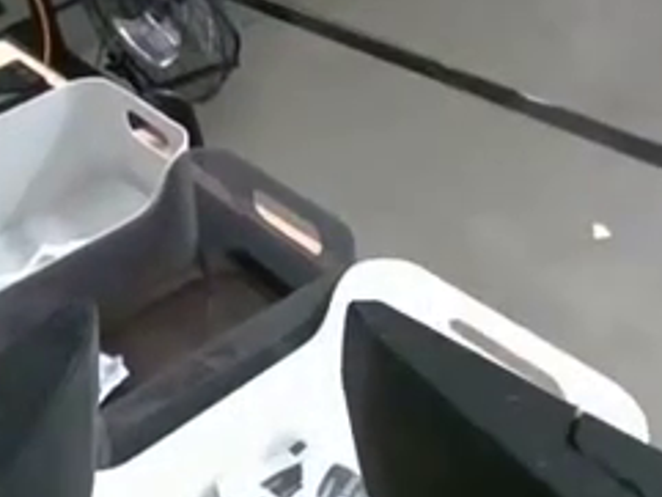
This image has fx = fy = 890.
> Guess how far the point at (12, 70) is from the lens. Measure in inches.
29.4 inches.
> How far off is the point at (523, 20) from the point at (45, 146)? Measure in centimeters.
216.2 centimeters
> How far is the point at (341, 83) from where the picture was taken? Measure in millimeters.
Maybe 2386 millimeters.
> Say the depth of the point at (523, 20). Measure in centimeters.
253.9 centimeters, roughly.
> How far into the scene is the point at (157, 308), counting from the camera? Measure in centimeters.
Its depth is about 50.6 centimeters.
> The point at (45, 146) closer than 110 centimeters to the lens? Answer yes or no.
Yes
